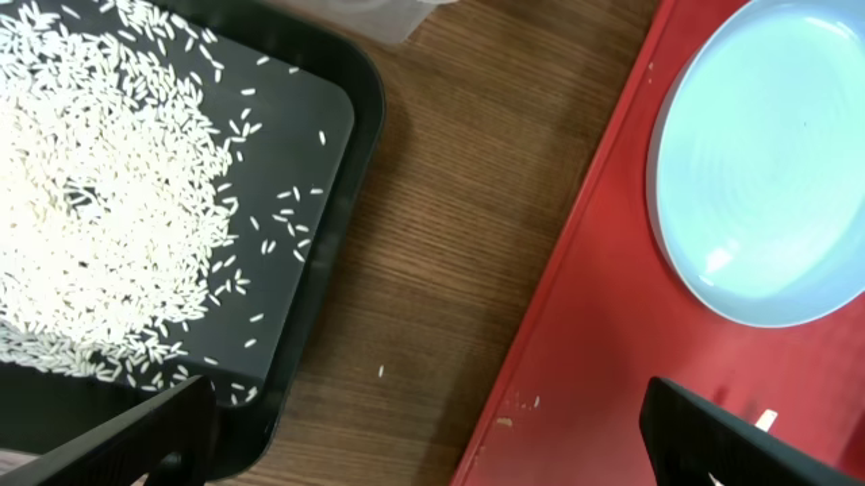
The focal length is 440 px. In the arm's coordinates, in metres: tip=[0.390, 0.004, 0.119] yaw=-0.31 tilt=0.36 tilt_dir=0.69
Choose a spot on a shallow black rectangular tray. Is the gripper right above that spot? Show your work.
Shallow black rectangular tray: at (56, 407)
Where the gripper would land: (381, 272)
Error right in the image ≈ -0.141 m
Error up in the image ≈ -0.051 m
Image right, in the arm's axes = (cos(yaw), sin(yaw)) = (cos(-0.31), sin(-0.31)) = (0.952, -0.305)
Image up, in the arm's axes = (-sin(yaw), cos(yaw)) = (0.305, 0.952)
Move = error right × image right + error up × image up = -0.141 × (0.952, -0.305) + (-0.051) × (0.305, 0.952) = (-0.150, -0.006) m
Target = tip + move = (0.390, 0.004) + (-0.150, -0.006) = (0.240, -0.002) m
Length of the move = √((-0.150)² + (-0.006)²) = 0.150 m
Lined up (within 0.02 m)? 0.150 ≥ 0.02, so no
